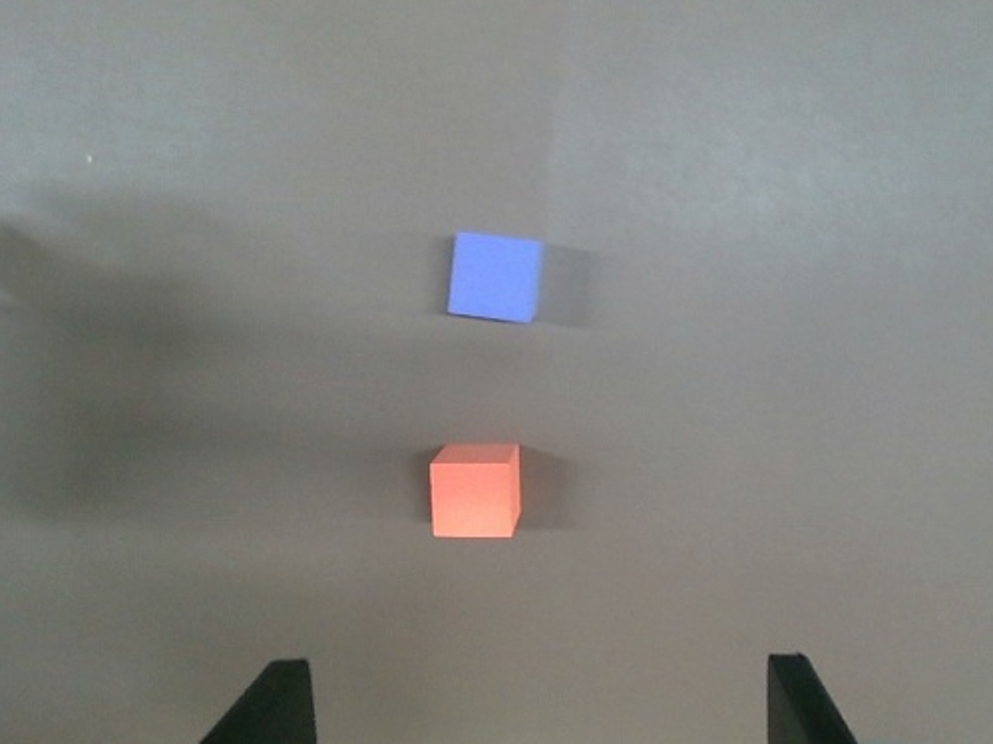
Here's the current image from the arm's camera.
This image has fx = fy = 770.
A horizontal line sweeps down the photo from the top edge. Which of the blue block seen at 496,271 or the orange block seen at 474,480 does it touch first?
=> The blue block.
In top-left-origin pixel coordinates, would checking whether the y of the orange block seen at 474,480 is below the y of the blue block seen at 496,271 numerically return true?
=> No.
